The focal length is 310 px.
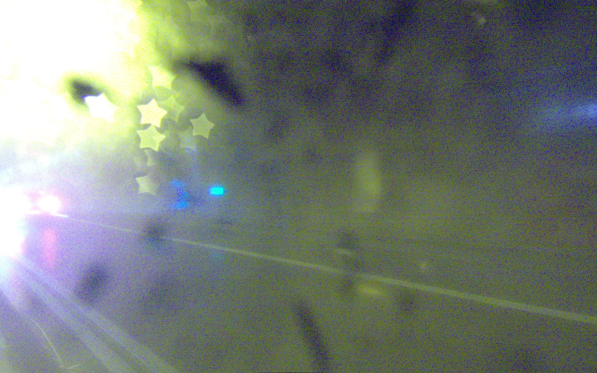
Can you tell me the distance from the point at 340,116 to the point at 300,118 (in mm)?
1662

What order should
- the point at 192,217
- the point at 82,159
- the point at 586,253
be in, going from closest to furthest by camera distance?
the point at 586,253
the point at 192,217
the point at 82,159

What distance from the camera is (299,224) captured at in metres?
11.4

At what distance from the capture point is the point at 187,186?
1717 cm

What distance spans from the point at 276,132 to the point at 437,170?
6.09m

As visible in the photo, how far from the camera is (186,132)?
1594 centimetres

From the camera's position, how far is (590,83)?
20.5 ft

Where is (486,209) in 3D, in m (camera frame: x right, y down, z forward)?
(4.70, 0.57, 7.59)

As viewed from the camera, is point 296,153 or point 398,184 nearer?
point 398,184

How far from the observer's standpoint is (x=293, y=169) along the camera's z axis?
11.8m

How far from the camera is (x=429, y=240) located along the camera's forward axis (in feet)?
26.7

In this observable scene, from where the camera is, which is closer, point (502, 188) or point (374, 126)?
point (502, 188)

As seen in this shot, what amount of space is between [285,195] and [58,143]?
19.1m

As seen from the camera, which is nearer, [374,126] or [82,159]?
[374,126]

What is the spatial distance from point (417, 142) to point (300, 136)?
4188 mm

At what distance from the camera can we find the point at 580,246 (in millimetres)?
6336

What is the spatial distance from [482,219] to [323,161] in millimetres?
5162

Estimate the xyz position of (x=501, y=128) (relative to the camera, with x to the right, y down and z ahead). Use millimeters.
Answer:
(4942, -1318, 7377)

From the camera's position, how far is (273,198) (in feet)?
41.0

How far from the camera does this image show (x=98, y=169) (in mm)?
18901

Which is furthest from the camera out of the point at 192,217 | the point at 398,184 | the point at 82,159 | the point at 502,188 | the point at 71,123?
the point at 82,159

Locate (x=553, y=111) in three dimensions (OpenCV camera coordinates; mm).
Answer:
(5646, -1564, 6760)

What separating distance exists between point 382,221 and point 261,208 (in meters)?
5.38
